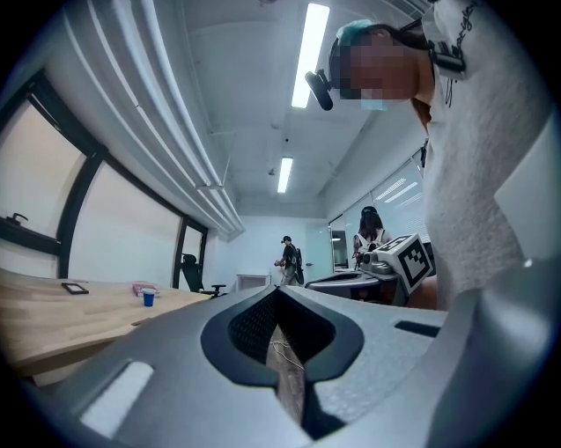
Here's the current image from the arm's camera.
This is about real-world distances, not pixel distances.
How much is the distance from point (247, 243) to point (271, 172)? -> The real-world distance between point (247, 243) and point (271, 172) is approximately 2.22 meters.
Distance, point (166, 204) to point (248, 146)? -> The vector from point (166, 204) to point (248, 146) has a length of 1.91 meters.
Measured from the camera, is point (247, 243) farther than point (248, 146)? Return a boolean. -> true
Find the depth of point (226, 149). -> In camera coordinates, point (226, 149) has a depth of 2.45 meters.
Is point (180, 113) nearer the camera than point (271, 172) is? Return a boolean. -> true
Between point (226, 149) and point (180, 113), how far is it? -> The distance from point (180, 113) to point (226, 149) is 2.00 meters.
